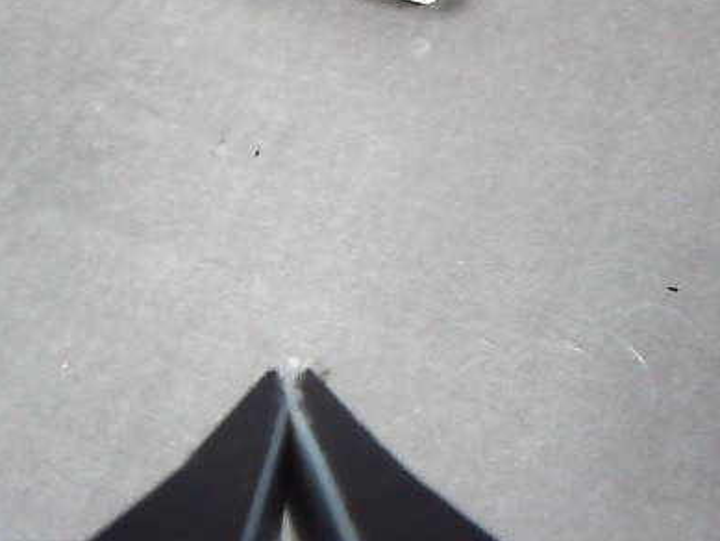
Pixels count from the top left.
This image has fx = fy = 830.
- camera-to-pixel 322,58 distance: 21.1 in
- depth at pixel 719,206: 19.6 in
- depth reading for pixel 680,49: 21.3 in
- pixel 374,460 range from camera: 3.9 in
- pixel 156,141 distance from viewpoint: 20.1 in
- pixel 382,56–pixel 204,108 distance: 4.7 in
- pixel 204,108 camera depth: 20.4 in
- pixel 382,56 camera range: 21.1 in
